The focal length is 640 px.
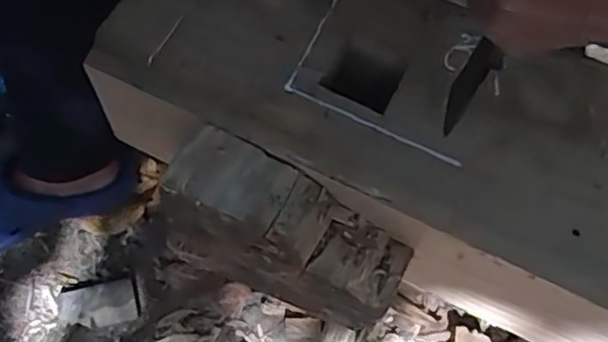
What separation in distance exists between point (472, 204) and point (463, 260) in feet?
0.139

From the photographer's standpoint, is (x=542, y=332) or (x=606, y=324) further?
(x=542, y=332)

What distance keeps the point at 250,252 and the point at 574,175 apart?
22.0cm

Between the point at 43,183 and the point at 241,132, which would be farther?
the point at 43,183

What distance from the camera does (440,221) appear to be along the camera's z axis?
0.408m

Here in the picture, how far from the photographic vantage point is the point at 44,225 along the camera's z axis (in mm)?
792

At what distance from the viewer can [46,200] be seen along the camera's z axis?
76.6 cm

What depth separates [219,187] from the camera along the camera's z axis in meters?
0.410

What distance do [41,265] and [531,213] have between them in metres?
0.610

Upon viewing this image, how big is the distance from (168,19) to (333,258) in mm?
207

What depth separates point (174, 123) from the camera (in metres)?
0.452

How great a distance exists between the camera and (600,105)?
450 millimetres

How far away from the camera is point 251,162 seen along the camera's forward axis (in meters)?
0.421

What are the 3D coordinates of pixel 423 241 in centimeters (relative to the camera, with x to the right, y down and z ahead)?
(8.0, 4.7, 43.8)

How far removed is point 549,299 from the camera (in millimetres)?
422

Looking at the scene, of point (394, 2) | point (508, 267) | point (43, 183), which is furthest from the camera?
point (43, 183)

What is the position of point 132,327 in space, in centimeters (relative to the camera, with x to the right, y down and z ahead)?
(-20.7, 18.7, 76.0)

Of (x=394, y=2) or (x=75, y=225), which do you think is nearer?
(x=394, y=2)

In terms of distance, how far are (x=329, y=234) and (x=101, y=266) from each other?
17.51 inches

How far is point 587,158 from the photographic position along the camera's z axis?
43.7cm

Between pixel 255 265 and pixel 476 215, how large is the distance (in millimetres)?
157

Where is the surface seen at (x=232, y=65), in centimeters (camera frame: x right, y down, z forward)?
(-5.1, -7.4, 45.1)

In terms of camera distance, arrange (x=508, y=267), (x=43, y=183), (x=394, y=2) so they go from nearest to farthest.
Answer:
1. (x=508, y=267)
2. (x=394, y=2)
3. (x=43, y=183)
